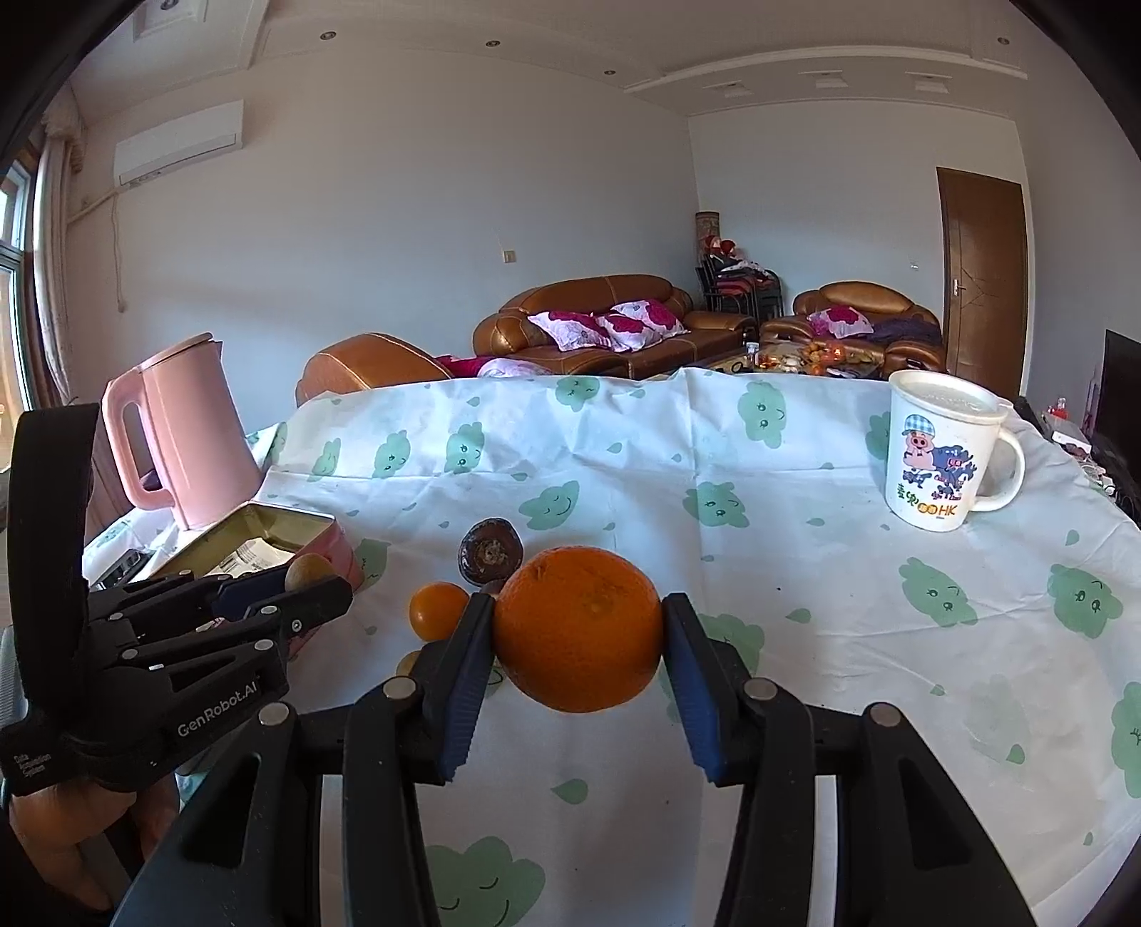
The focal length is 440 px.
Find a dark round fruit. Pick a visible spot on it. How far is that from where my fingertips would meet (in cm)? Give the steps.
Where the fingertips would meet: at (580, 612), depth ≈ 12.9 cm
Dark round fruit: at (489, 548), depth ≈ 25.3 cm
Ahead = object depth − fingertip depth = 25.3 − 12.9 = 12.4 cm
Right of the fingertips ≈ -5.2 cm
Down from the fingertips ≈ -0.3 cm
Total distance = √(ahead² + right² + down²) = √(12.4² + (-5.2)² + (-0.3)²) = 13.4 cm
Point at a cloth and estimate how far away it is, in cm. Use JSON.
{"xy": [624, 848], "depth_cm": 11.4}
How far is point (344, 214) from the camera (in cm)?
187.2
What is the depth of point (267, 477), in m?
0.44
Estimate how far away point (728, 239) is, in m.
3.79
